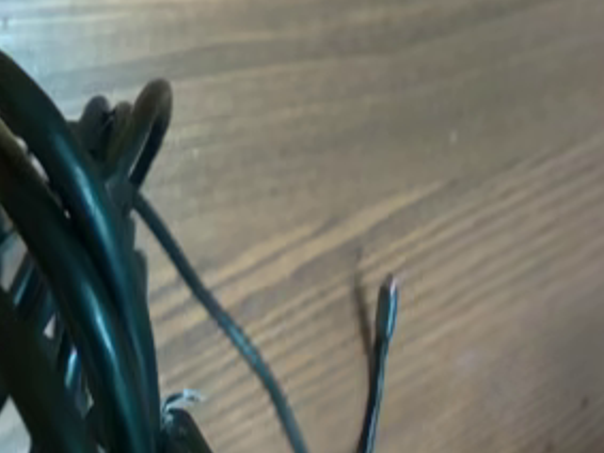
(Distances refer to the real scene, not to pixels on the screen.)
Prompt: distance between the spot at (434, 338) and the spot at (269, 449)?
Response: 11.1 cm

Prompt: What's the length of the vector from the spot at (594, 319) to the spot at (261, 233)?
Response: 24.2 cm

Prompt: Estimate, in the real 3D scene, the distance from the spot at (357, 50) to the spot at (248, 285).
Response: 13.2 cm

